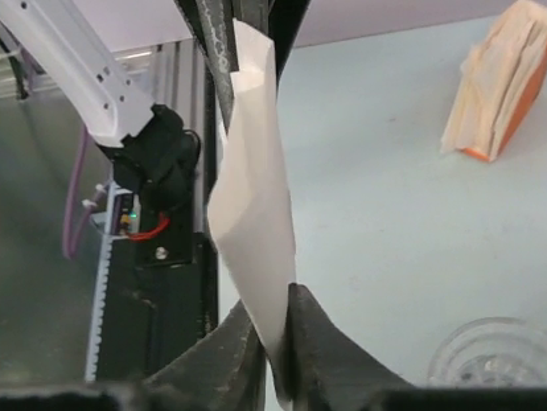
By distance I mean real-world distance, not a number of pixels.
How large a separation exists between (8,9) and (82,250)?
0.314m

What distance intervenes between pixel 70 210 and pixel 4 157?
180 millimetres

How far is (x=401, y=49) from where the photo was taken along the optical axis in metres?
0.770

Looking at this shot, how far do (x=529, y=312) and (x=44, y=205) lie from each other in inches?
24.47

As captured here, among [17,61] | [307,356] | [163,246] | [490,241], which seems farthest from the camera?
[17,61]

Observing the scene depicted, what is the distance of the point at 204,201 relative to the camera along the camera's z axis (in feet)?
2.190

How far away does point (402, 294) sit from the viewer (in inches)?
21.93

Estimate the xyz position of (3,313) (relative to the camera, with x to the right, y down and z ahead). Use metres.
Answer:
(-0.331, 0.133, 0.629)

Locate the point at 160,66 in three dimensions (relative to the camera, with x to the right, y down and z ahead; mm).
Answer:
(-179, -219, 834)

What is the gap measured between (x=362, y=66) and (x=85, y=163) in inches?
16.68

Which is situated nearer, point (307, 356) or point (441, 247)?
point (307, 356)

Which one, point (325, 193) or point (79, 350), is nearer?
point (79, 350)

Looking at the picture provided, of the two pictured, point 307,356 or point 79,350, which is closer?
point 307,356

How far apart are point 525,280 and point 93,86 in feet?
1.589

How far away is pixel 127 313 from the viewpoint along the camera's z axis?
1.955 feet

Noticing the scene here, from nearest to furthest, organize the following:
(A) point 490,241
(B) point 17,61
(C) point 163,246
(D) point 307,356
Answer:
(D) point 307,356 → (A) point 490,241 → (C) point 163,246 → (B) point 17,61

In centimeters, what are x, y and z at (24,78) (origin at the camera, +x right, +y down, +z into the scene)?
(-40.1, -20.4, 84.6)

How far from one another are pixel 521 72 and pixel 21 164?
682 millimetres

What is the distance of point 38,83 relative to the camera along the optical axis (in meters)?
0.859

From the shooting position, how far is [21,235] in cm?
69.2

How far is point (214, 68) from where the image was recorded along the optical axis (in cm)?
15.0

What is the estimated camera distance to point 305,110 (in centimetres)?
73.4

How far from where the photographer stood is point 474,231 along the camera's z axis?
58.4 cm
